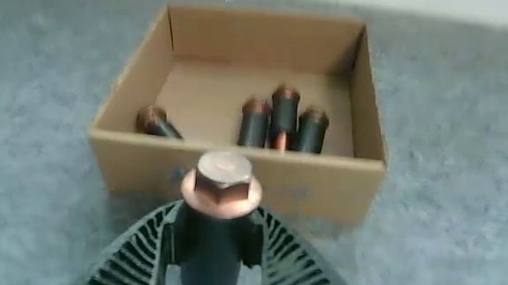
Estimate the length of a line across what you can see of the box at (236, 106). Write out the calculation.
True size ≈ 15.7 cm
Edge pixels: (111, 90), (380, 126)
Size in pixels = √((380 − 111)² + (126 − 90)²) = 271 px
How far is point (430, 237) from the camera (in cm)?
22.2
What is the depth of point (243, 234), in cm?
11.1
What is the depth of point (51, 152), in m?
0.264
